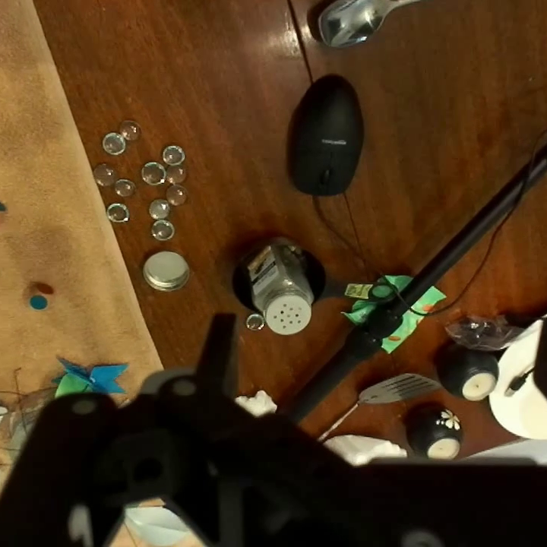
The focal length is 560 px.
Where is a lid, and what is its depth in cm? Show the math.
Position in the image: (165, 271)
Edge pixels: (142, 271), (189, 271)
Span in pixels = 189 - 142 = 47 px
Real span: about 4.6 cm
Distance from the camera = focal length * real span / span in pixels = 560 * 4.6 / 47 = 54.8 cm
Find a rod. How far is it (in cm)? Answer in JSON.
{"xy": [435, 267], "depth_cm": 55.9}
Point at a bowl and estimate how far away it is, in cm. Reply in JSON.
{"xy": [242, 284], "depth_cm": 54.3}
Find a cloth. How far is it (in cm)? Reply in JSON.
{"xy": [17, 145], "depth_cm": 46.9}
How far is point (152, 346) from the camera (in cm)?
59.3
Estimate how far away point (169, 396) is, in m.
0.112
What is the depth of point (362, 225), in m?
0.569
